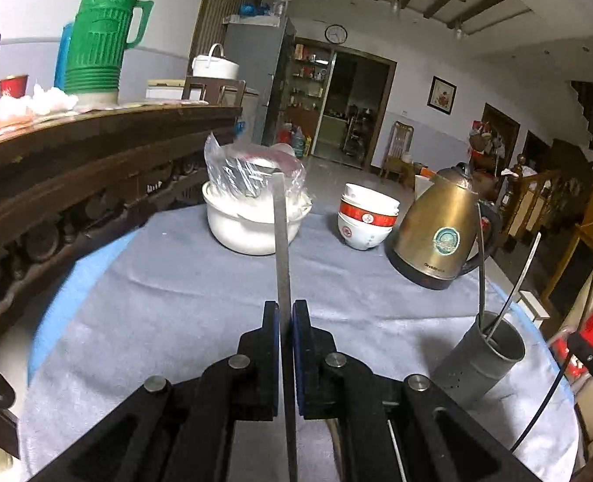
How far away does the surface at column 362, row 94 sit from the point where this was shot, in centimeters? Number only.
421

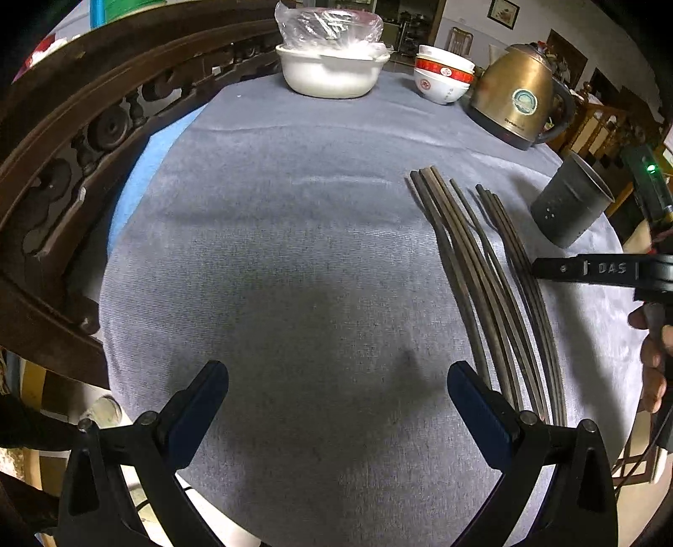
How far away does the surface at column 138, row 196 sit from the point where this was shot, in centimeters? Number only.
19

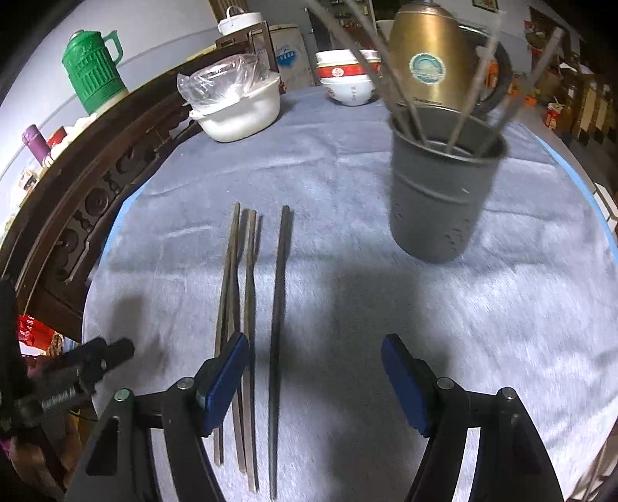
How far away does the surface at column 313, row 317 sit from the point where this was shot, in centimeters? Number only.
17

